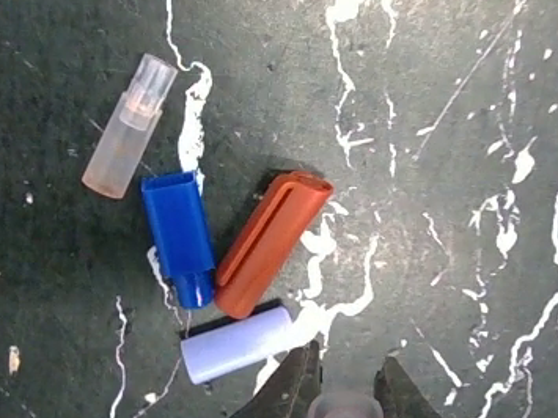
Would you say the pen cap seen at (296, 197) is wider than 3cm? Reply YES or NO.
NO

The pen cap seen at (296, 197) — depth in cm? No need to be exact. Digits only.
17

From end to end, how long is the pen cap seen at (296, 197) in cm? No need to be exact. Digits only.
4

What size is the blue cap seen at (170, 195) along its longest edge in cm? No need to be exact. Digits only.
3

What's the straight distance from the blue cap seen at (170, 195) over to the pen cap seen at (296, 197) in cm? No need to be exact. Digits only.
3

